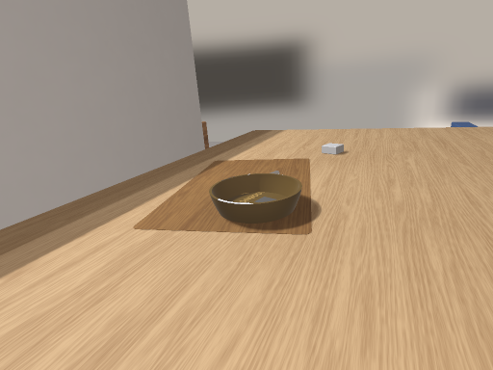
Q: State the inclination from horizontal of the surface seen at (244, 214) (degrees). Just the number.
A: 71
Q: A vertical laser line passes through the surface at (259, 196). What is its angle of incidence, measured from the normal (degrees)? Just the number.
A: 2
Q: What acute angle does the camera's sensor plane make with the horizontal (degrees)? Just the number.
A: 72
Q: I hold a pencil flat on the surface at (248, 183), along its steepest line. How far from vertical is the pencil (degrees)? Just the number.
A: 18
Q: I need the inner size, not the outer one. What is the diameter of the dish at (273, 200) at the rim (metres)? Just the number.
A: 0.113
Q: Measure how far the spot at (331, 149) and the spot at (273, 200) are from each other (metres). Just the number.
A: 0.356
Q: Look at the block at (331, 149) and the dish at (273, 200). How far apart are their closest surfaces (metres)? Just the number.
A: 0.256
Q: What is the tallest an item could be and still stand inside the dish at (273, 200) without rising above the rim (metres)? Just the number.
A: 0.026
